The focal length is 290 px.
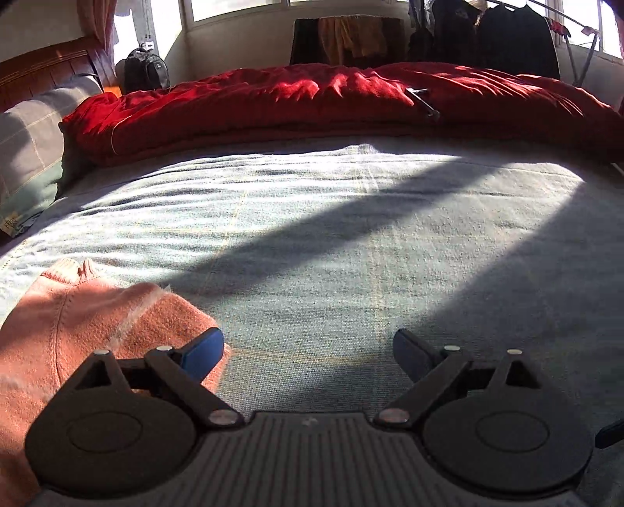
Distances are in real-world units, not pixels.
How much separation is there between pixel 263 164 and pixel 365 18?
1.409 m

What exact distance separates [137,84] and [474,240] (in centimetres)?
167.9

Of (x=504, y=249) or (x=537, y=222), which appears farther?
(x=537, y=222)

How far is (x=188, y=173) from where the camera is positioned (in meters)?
0.479

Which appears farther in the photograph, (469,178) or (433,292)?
(469,178)

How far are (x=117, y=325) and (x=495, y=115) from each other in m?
0.752

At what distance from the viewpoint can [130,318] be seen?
0.529 ft

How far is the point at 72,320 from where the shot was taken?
15.9 cm

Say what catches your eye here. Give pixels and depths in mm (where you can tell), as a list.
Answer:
- checked pillow (31, 148)
- red quilt (312, 101): 536 mm
- blue-grey woven cover (350, 234): 297 mm
- rack (570, 57)
- folded salmon-pink knit garment (77, 319): 159 mm

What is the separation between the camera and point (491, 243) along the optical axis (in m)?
0.267

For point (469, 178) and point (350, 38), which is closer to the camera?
point (469, 178)

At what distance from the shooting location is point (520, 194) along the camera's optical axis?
33.8 cm

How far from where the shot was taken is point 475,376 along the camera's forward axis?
7.8 centimetres

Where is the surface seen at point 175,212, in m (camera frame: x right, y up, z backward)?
(-0.191, 0.071, -0.375)

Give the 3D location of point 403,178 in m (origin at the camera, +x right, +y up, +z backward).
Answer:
(0.135, 0.121, -0.387)

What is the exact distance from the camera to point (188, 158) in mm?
549

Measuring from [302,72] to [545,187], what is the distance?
0.650 m

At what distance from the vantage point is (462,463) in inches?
1.61
